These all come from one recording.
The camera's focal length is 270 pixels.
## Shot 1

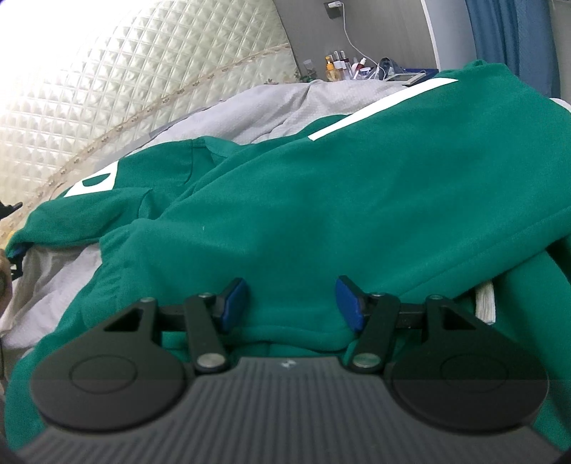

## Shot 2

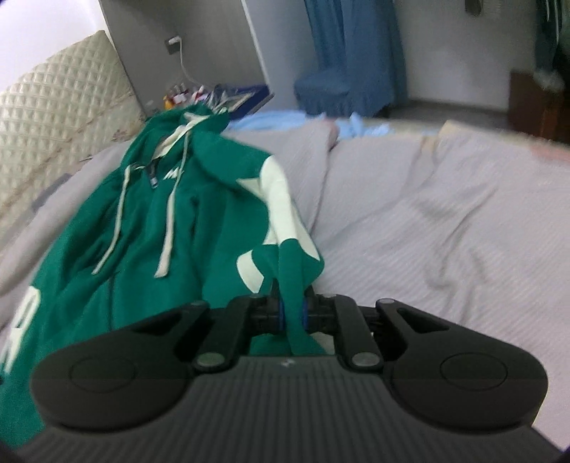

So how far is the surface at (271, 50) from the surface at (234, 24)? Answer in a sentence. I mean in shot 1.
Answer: It comes to 180 mm.
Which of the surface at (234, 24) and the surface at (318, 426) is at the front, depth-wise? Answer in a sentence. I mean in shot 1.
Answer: Pretty sure it's the surface at (318, 426).
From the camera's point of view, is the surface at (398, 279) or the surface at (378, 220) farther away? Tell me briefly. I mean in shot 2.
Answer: Farther: the surface at (378, 220)
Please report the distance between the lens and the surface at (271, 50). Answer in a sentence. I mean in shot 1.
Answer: It's about 850 mm away.
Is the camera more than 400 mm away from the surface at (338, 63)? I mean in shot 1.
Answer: Yes.
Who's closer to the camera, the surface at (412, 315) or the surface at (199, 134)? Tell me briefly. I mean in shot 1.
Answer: The surface at (412, 315), it seems.
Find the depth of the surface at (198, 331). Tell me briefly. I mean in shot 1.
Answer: Roughly 68 mm from the viewpoint.
